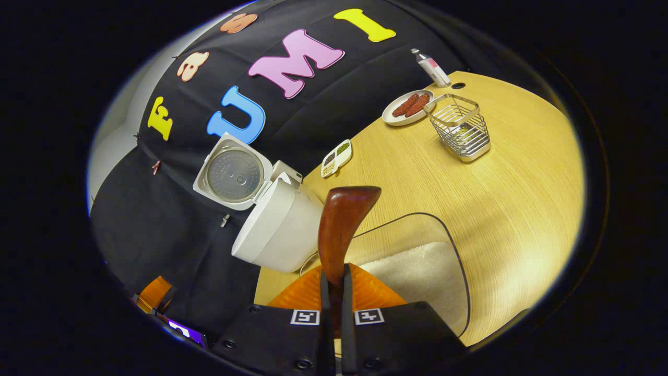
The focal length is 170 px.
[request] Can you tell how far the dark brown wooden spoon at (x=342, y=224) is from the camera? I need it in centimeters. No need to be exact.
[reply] ~9 cm
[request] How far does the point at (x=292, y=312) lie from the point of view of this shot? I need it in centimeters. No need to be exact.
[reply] ~6 cm
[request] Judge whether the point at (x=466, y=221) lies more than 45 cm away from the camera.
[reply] nope
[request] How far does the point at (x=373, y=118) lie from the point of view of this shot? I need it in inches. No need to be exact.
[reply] ~26 in
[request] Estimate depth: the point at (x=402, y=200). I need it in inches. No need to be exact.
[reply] ~12 in
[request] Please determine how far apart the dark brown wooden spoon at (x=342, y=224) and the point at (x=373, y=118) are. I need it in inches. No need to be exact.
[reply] ~28 in
